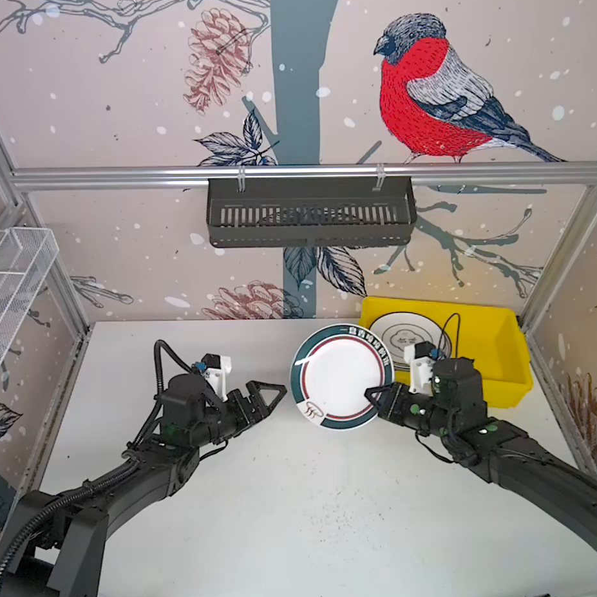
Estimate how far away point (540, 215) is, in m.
1.058
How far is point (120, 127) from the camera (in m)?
0.922
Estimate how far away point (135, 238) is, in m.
1.107
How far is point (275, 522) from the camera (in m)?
0.901
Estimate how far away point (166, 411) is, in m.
0.693
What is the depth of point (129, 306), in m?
1.255
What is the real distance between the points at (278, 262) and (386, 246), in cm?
26.7
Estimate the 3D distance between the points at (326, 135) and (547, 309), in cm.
73.7
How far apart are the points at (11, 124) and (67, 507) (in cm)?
79.7
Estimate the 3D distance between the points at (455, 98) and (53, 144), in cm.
78.4
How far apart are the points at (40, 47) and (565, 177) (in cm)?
102.5
